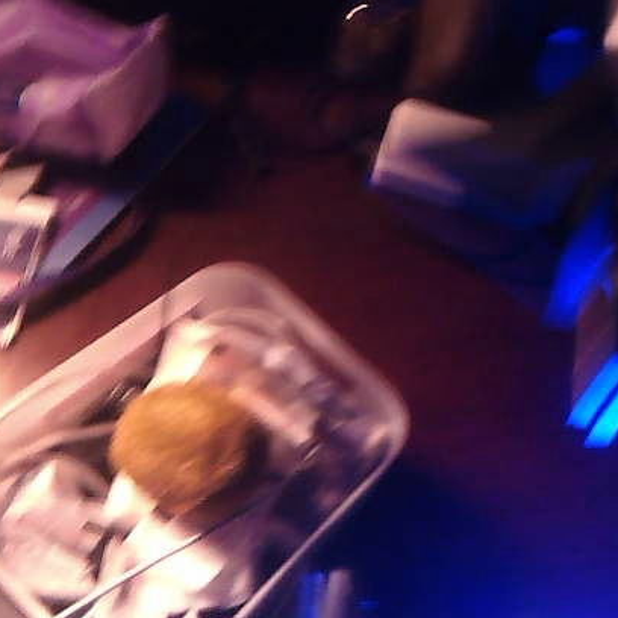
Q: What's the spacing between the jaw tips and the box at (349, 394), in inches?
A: Approximately 9.8in.
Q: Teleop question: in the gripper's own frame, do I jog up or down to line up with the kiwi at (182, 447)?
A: Down.
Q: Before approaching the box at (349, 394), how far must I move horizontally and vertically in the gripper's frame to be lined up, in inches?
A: Left: 0.6in, then down: 5.0in.
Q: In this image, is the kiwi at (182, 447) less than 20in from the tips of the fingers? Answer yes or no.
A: yes
